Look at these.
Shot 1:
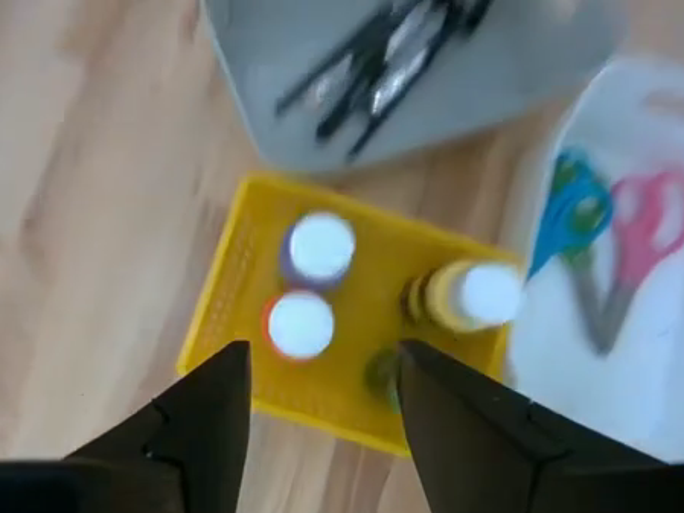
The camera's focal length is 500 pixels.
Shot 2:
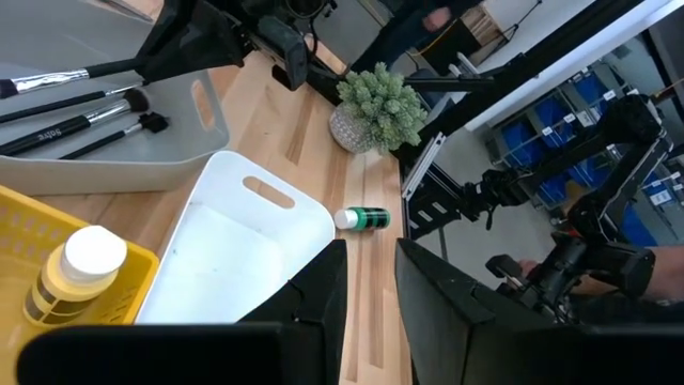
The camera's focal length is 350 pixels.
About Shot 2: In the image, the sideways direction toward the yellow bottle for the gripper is left.
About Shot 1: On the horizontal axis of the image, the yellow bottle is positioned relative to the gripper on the right.
